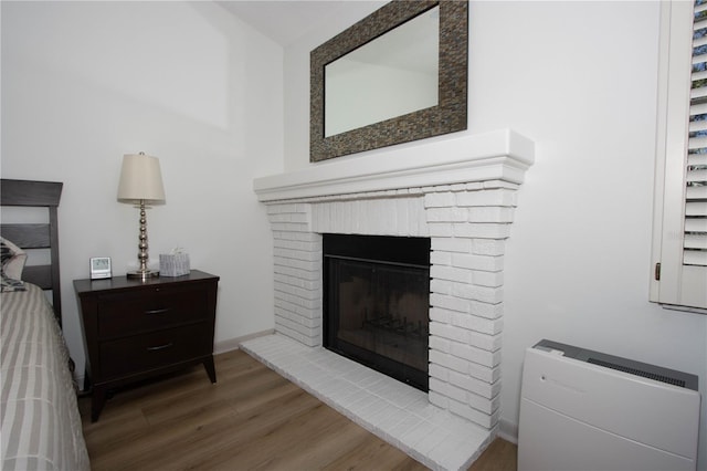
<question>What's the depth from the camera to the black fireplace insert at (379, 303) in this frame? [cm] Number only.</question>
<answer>239.8</answer>
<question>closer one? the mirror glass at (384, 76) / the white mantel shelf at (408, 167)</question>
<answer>white mantel shelf</answer>
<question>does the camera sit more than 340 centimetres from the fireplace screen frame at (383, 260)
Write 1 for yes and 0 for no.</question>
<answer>0</answer>
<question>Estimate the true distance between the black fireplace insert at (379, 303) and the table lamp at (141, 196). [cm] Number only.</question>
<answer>142.5</answer>
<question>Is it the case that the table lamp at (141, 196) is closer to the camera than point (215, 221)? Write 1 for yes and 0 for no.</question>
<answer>1</answer>
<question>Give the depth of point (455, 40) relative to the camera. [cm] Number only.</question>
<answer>195.4</answer>
